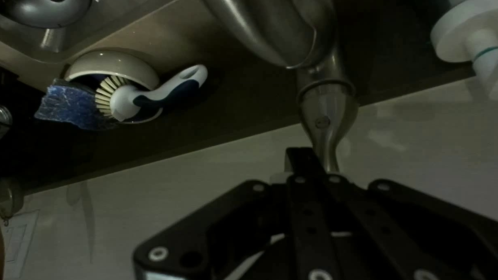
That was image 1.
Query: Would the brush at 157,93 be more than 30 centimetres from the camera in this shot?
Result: Yes
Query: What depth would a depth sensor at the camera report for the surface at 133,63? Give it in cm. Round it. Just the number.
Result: 39
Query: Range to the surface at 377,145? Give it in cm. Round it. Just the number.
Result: 32
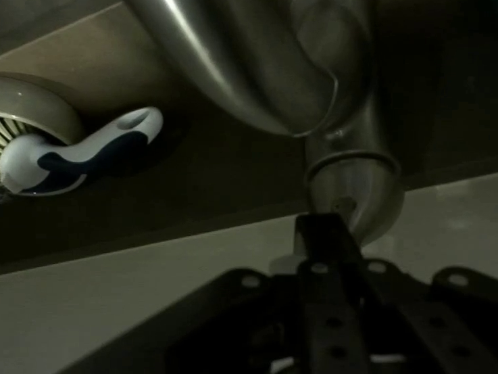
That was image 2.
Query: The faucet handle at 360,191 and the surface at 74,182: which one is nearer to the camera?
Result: faucet handle at 360,191
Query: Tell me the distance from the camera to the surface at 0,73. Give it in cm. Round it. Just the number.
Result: 39
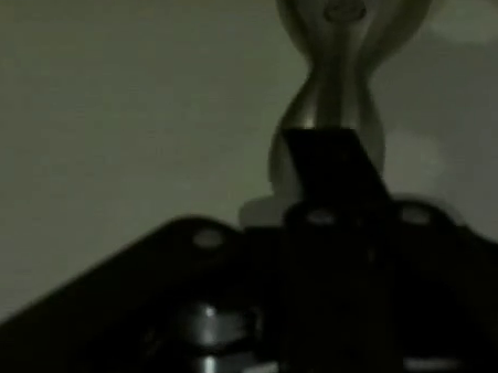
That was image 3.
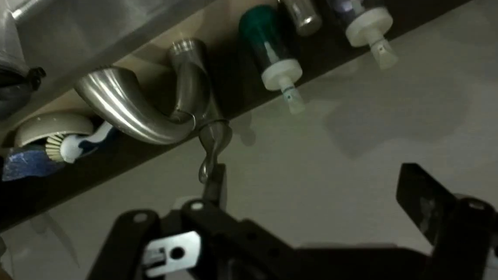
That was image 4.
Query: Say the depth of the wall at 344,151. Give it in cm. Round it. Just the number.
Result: 50
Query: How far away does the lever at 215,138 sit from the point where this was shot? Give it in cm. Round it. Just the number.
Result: 44
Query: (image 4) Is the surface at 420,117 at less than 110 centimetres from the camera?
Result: Yes
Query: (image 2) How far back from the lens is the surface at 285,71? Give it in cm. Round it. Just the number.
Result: 14
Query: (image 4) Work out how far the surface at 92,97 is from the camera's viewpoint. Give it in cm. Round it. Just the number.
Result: 27
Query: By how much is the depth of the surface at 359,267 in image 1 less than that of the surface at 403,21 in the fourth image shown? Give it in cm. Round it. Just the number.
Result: 41
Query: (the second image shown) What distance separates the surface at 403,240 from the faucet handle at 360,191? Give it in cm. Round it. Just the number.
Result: 12
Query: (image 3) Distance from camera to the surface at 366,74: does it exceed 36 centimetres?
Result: No
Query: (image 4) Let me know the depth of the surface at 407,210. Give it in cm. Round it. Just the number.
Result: 15
